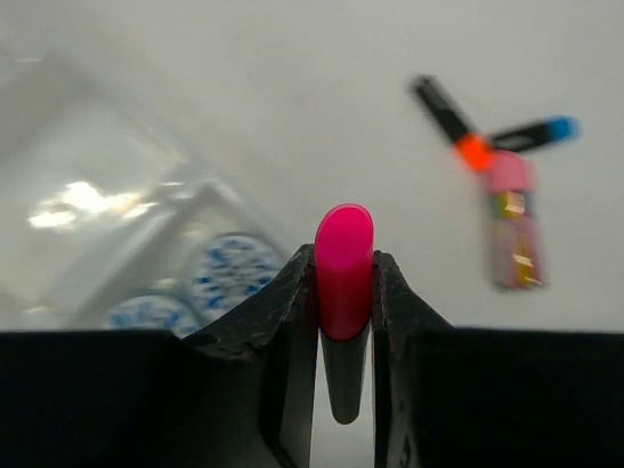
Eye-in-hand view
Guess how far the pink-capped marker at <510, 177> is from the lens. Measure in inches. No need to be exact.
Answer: ~16 in
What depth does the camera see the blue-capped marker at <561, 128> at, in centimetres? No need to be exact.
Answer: ~47 cm
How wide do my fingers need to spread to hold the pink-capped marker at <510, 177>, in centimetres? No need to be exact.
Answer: ~4 cm
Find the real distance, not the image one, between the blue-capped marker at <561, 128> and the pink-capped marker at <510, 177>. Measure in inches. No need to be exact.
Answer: ~4 in
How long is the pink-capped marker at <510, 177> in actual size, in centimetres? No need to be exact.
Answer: ~13 cm
